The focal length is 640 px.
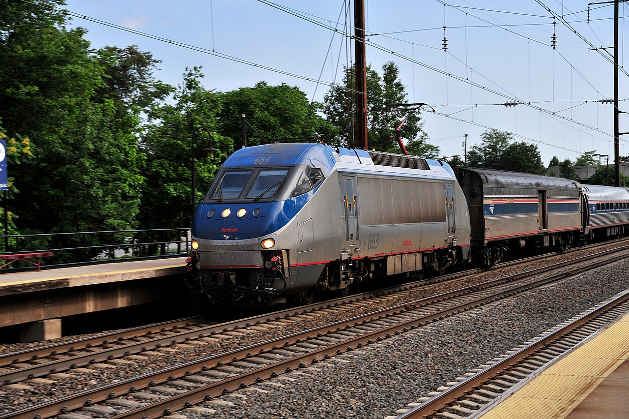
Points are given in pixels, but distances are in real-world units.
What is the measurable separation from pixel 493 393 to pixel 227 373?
348 cm

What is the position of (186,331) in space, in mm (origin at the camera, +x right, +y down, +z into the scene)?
(-2304, 2207, 11500)

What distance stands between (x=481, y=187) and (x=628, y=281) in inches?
238

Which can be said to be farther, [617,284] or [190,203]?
[190,203]

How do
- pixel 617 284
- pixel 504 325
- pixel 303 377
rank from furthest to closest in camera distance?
pixel 617 284 → pixel 504 325 → pixel 303 377

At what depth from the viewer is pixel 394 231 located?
1647 cm

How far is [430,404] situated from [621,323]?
6.07 metres

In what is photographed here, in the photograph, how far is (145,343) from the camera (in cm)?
1019

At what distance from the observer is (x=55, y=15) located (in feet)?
85.3

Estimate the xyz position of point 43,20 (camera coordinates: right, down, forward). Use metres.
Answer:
(-10.93, -7.63, 25.70)

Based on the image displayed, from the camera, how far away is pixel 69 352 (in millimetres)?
10031

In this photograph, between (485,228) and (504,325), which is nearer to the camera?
(504,325)

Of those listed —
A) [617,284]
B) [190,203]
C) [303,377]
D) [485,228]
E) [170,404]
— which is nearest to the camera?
[170,404]

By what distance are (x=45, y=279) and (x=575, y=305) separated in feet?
38.1

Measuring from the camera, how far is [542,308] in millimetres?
14516

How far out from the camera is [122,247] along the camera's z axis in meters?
17.8

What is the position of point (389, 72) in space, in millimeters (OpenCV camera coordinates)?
(7588, -13907, 64438)

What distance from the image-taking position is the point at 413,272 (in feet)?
64.5

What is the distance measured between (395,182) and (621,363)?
359 inches

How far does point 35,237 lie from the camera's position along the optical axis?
2394 centimetres

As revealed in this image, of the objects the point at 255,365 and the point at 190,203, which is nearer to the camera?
the point at 255,365

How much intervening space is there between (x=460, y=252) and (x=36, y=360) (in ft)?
47.0

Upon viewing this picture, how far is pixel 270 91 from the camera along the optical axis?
50.8 m
